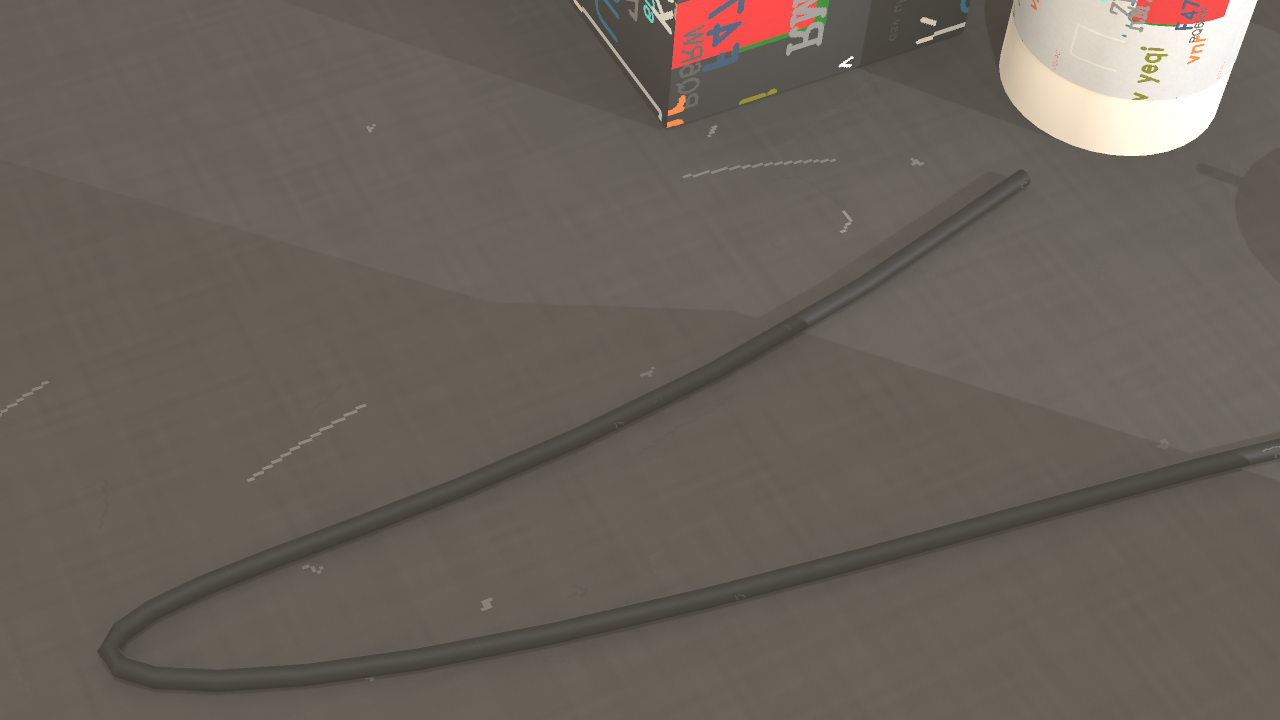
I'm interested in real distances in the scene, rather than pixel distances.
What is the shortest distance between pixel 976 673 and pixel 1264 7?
187 millimetres

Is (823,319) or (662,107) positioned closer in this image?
(823,319)

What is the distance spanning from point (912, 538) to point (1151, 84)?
0.11 meters

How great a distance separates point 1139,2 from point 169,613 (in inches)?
8.10

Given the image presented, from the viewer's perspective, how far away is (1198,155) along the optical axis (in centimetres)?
40.9

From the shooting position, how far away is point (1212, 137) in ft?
1.35

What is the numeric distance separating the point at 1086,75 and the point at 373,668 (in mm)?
181

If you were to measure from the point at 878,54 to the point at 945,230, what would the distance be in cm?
5.1

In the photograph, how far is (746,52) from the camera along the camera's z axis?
400 mm

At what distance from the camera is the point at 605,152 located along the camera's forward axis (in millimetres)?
401

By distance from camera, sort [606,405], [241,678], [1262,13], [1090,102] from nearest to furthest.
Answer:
[241,678] < [606,405] < [1090,102] < [1262,13]

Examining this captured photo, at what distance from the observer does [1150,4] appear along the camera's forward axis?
0.38 metres

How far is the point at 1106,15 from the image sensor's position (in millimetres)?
384

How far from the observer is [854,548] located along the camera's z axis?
0.34 m

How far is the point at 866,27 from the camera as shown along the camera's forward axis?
1.353ft

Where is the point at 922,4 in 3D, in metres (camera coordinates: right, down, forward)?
(0.057, -0.072, 0.416)

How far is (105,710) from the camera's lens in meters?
0.32

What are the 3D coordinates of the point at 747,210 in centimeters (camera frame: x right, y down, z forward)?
(2.1, -2.9, 39.3)

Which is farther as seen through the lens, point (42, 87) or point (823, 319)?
point (42, 87)

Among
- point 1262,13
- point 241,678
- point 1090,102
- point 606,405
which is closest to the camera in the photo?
point 241,678

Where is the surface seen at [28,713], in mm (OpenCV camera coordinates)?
(-94, 55, 315)

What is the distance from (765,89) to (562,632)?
0.14 m
